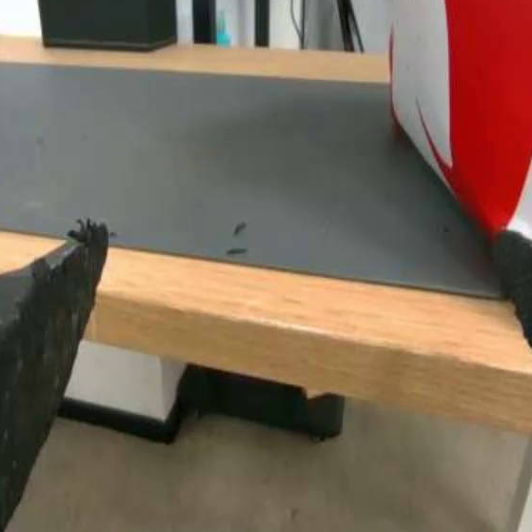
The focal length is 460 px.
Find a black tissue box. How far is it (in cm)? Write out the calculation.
Pixel: (92, 8)
Edges: (39, 9), (175, 9)
Span in pixels = 175 - 39 = 136 px
True span ≈ 22.7 cm
Depth = focal length × true span / span in pixels = 460 × 22.7 / 136 = 76.8 cm
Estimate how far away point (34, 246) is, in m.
0.26
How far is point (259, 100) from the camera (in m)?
0.52
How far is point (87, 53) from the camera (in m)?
0.75
